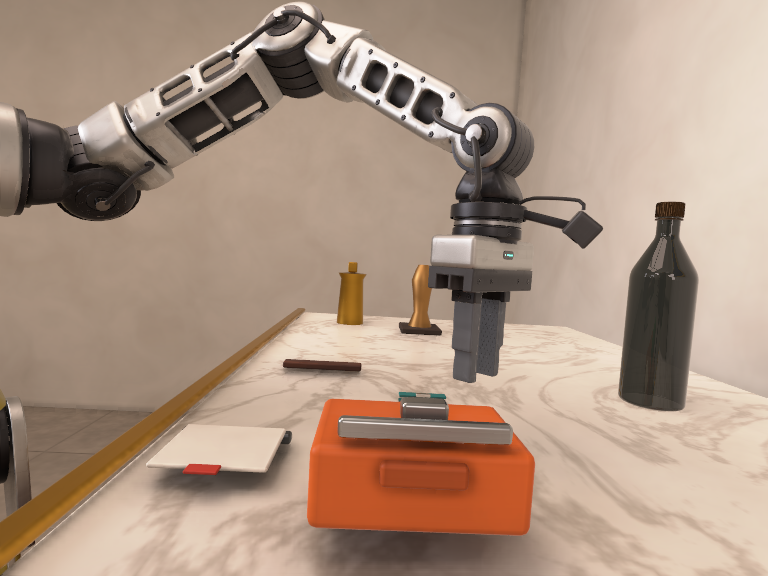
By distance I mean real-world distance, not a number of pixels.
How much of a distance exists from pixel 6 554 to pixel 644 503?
42.8cm

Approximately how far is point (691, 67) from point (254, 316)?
2.410 meters

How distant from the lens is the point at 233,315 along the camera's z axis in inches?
110.20

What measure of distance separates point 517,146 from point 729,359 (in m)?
1.008

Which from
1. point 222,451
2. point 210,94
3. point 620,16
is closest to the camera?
point 222,451

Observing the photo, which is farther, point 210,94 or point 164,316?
point 164,316

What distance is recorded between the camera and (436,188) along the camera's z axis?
2785 millimetres

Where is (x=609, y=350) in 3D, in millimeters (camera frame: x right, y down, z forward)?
(520, 144, 1037)

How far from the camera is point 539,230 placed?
229.2cm

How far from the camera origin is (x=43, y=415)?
2666 mm

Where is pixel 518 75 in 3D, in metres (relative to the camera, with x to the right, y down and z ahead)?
(0.824, -1.302, 2.754)

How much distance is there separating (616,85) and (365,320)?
126.8cm

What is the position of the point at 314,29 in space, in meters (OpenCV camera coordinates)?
(-0.078, -0.291, 0.507)

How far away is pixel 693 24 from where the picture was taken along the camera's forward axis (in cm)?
124.4

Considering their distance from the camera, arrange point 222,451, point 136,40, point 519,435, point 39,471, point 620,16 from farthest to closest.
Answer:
point 136,40 > point 39,471 > point 620,16 > point 519,435 > point 222,451

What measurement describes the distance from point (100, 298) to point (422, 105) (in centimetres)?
294.1

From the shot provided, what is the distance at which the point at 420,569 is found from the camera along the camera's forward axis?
26.5 cm

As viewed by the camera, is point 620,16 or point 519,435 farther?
point 620,16

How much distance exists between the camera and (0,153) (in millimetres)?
450

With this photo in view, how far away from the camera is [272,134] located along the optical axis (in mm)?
2731

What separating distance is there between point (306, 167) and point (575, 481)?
2611 millimetres

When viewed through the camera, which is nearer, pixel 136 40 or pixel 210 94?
pixel 210 94

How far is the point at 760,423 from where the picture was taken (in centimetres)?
57.4
